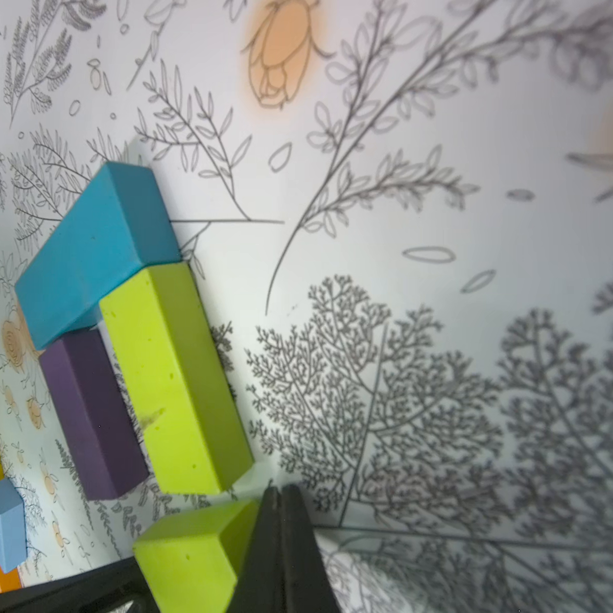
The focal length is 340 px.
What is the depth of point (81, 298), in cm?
11.5
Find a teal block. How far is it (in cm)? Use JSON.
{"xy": [95, 248], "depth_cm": 10.4}
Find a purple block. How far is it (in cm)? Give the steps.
Pixel: (95, 415)
Endpoints: (65, 334), (121, 496)
Apparent span = √((121 - 65)² + (496 - 334)²) = 171 px
Actual span ≈ 6.1 cm
Distance = focal length · actual span / apparent span = 340 · 6.1 / 171 = 12.1 cm
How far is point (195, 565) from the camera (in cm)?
10.2
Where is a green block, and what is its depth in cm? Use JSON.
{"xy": [173, 377], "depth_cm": 9.3}
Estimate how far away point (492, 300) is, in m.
0.061
